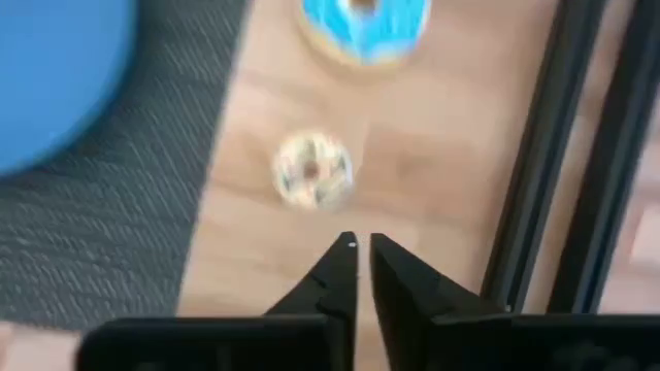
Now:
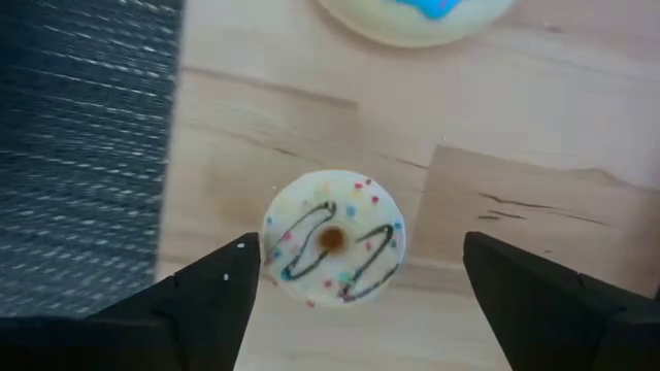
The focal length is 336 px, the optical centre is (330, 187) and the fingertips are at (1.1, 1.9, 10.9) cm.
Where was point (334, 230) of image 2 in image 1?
[312, 163]
